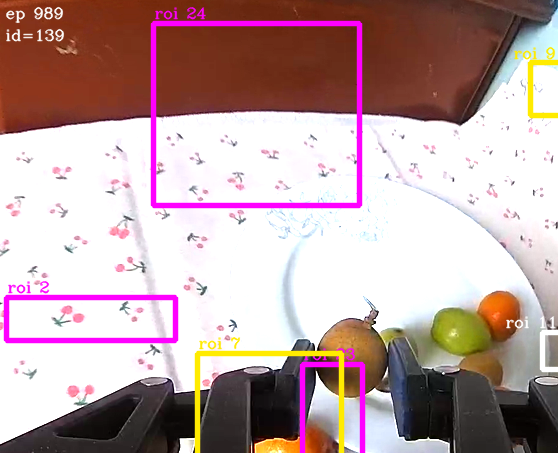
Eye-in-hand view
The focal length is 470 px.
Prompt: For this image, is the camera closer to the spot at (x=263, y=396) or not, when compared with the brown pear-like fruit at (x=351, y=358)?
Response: yep

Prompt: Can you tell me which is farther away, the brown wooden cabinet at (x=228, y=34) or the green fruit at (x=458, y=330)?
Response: the brown wooden cabinet

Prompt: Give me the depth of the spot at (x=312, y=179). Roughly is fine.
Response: approx. 34 centimetres

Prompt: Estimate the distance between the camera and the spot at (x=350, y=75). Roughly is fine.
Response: approx. 37 centimetres

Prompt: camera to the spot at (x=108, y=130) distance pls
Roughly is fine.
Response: approx. 32 centimetres

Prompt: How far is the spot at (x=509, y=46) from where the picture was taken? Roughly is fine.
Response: approx. 40 centimetres

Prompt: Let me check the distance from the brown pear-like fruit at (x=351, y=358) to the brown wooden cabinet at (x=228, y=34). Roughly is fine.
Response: approx. 25 centimetres

